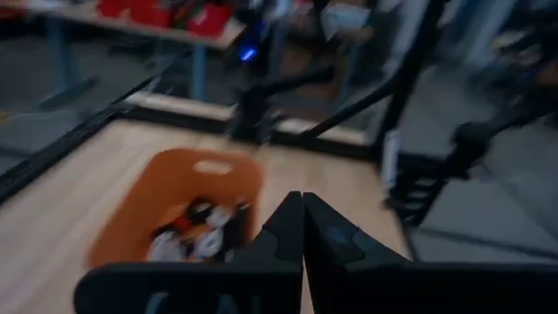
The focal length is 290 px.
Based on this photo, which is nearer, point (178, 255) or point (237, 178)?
point (178, 255)

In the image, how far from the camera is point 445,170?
2.727ft

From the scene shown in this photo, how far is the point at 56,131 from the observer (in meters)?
2.234

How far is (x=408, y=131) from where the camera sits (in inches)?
116.89

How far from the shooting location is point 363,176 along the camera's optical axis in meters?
0.770

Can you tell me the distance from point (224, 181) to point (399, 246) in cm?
36.4

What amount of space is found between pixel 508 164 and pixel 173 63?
385.4cm

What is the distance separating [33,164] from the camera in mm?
566

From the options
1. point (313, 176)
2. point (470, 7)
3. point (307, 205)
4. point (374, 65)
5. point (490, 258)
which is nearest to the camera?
point (307, 205)

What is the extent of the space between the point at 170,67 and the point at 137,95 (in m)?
2.777

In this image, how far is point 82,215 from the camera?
1.638 feet

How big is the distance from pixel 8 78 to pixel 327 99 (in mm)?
3102

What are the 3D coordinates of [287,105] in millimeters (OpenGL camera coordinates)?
(74, 451, -2551)

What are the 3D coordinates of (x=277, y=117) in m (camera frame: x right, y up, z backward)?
(-0.004, 0.126, -0.919)

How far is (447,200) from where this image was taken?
223.4cm

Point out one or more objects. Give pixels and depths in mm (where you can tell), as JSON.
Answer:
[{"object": "cables", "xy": [203, 236]}, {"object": "bin", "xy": [169, 188], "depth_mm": 512}]

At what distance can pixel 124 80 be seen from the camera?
3.323m

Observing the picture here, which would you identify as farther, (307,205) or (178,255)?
(178,255)
